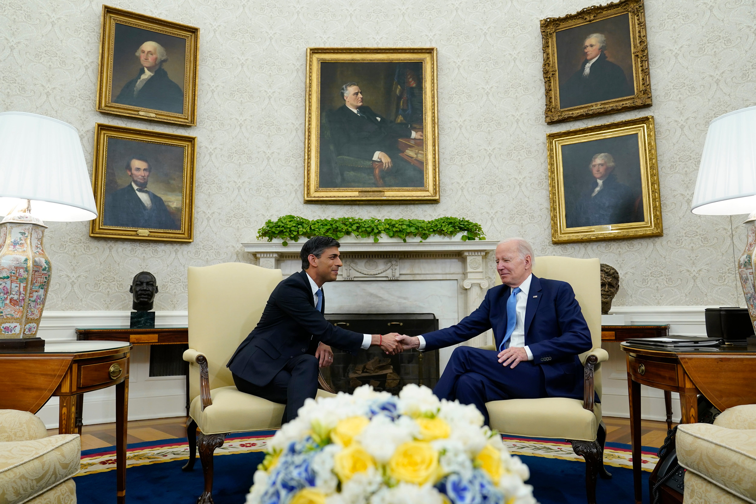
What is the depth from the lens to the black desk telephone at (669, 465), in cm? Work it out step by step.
Edge pixels: (674, 449), (675, 490)
Real size across the view ≈ 19.1 cm
Apparent size = √((675 - 674)² + (490 - 449)²) = 41 px
Focal length ≈ 470 px
Depth = focal length × real size / apparent size = 470 × 19.1 / 41 = 219.0 cm
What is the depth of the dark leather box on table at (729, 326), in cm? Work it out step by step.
Edge pixels: (705, 324), (752, 324)
Real size across the view ≈ 26.3 cm
Apparent size = 752 - 705 = 47 px
Depth = focal length × real size / apparent size = 470 × 26.3 / 47 = 263.0 cm
